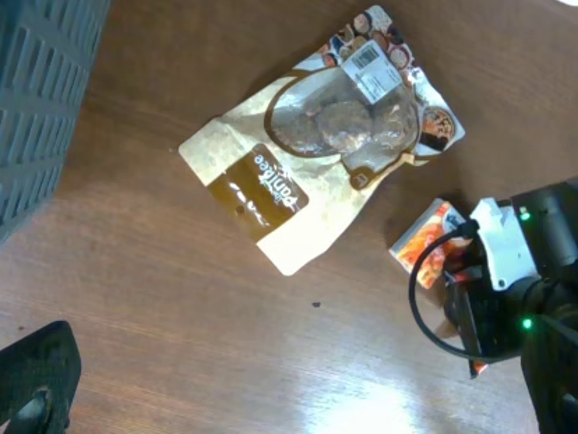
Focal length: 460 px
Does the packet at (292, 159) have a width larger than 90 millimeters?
Yes

